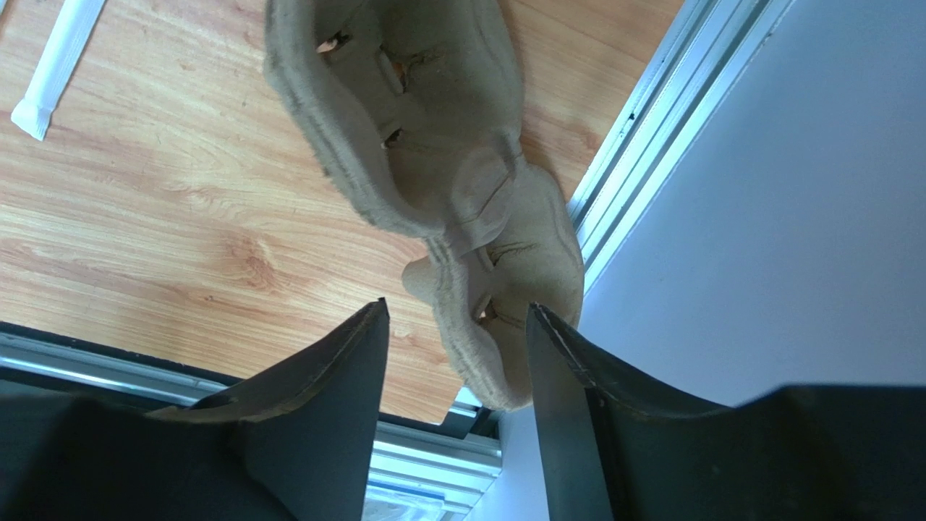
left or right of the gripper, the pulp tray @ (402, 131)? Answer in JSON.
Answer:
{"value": "left"}
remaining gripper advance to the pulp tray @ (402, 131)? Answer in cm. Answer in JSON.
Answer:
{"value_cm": 9.6}
